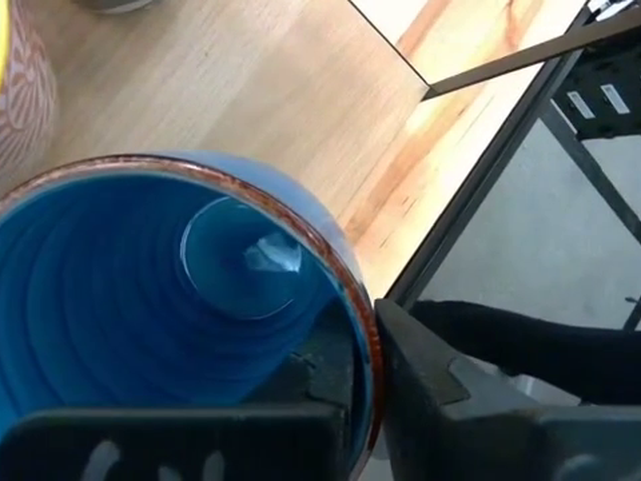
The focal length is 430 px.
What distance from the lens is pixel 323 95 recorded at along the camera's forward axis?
0.667 ft

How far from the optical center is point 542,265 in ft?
4.648

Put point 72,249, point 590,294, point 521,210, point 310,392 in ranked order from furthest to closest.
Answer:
1. point 590,294
2. point 521,210
3. point 72,249
4. point 310,392

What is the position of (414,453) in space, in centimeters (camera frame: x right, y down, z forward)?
(1.5, 3.3, 6.7)

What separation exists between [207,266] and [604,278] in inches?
69.03

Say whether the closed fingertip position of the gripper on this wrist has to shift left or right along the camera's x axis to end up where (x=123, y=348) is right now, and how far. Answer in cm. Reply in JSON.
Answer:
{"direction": "left", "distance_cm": 7.0}

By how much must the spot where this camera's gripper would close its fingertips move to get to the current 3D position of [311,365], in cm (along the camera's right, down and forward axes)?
(-1.3, 0.0, -4.0)

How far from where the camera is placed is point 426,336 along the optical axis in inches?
3.22

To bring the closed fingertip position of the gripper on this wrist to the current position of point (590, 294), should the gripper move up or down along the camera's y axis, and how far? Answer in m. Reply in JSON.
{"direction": "down", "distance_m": 0.174}

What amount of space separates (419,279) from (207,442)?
267mm

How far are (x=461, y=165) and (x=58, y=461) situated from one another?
0.951 ft

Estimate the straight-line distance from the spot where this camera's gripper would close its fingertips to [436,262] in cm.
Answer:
19.4

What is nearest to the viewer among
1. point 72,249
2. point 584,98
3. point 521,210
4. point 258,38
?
point 72,249

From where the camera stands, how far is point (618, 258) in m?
1.557

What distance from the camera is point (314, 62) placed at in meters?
0.200

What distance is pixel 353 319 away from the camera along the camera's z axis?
8.1 centimetres

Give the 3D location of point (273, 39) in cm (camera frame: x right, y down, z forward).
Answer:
(-2.1, -8.9, 19.2)

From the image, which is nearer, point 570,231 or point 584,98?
point 584,98

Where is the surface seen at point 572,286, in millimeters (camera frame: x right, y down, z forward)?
(877, 160, 1481)

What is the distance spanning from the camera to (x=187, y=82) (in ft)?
0.606

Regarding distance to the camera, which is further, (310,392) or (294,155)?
(294,155)

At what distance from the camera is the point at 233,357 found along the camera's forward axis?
5.66 inches

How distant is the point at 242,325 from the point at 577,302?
164.7 cm

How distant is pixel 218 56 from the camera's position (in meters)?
0.186

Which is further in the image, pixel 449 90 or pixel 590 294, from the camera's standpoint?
pixel 590 294

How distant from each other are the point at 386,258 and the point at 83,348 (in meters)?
0.193

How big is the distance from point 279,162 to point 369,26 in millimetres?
81
